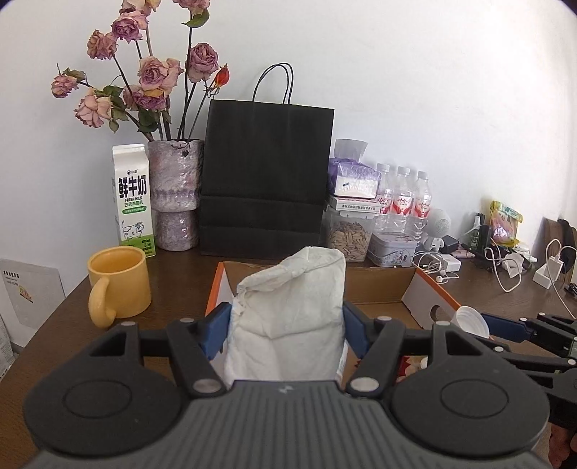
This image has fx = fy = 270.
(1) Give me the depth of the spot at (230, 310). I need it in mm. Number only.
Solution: 130
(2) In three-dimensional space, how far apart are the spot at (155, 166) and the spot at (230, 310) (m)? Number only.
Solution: 0.463
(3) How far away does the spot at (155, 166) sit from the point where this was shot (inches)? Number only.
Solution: 19.0
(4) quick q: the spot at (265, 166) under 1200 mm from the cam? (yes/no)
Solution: Yes
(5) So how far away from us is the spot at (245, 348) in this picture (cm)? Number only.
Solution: 12.1
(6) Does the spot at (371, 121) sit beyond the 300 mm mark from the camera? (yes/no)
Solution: Yes
